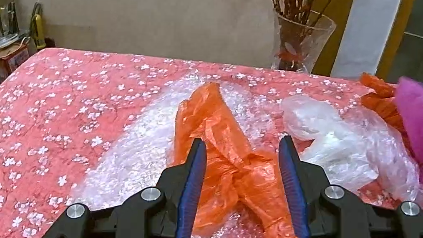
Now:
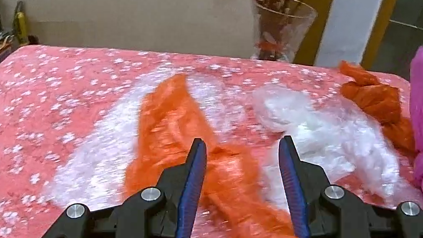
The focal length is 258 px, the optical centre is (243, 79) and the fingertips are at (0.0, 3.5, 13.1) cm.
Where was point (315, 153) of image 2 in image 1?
[341, 160]
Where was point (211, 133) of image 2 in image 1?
[244, 140]
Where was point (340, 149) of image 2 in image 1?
[364, 157]
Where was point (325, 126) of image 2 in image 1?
[350, 135]
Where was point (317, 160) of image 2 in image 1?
[343, 167]
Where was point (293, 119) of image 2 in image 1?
[321, 128]
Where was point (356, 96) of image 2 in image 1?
[377, 107]
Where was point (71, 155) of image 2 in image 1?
[100, 159]
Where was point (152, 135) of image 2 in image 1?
[189, 140]
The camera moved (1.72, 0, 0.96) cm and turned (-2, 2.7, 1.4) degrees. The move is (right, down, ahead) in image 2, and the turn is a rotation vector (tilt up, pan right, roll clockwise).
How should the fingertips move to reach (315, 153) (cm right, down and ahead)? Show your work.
In image 1: (341, 160)
Lens distortion: too large to triangulate
Depth ≈ 20.0 cm
Right of the camera ≈ 5.9 cm
Down from the camera ≈ 6.0 cm
Offset = (right, down, depth) - fingertips = (5.9, 6.0, 20.0) - (0.0, 3.5, 13.1) = (5.9, 2.5, 6.9) cm
Would the fingertips close on that exact spot? no
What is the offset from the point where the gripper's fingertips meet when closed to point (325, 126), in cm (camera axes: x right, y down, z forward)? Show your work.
In image 1: (350, 135)
Lens distortion: too large to triangulate
Depth ≈ 21.6 cm
Right of the camera ≈ 7.2 cm
Down from the camera ≈ 4.1 cm
Offset = (right, down, depth) - fingertips = (7.2, 4.1, 21.6) - (0.0, 3.5, 13.1) = (7.2, 0.6, 8.5) cm
Would the fingertips close on that exact spot? no
